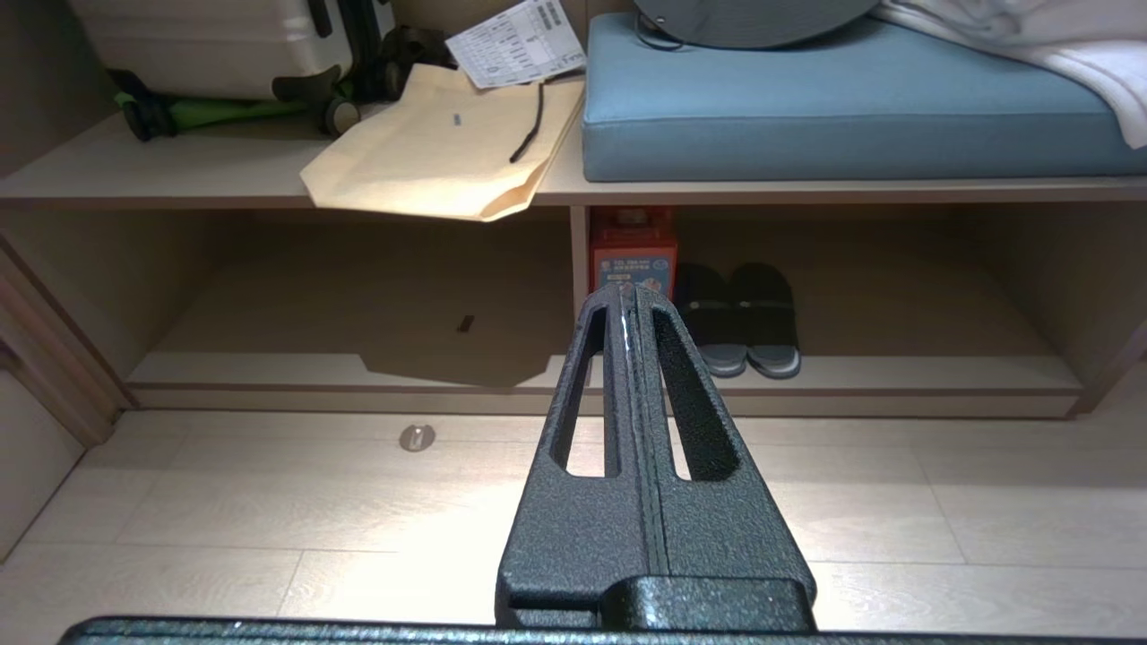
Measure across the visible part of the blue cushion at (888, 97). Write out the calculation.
Physical size: about 58.0 cm
Edge pixels: (587, 97), (1098, 97)
Size in the image = 1098 - 587 = 511 px
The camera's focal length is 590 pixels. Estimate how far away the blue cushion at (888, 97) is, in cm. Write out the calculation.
Distance from the camera = focal length * physical size / size in the image = 590 * 58.0 / 511 = 67.0 cm
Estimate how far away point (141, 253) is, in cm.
101.4
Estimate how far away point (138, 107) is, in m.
0.84
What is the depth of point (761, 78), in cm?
72.2
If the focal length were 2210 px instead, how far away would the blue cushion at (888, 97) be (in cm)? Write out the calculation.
Distance from the camera = focal length * physical size / size in the image = 2210 * 58.0 / 511 = 250.8 cm
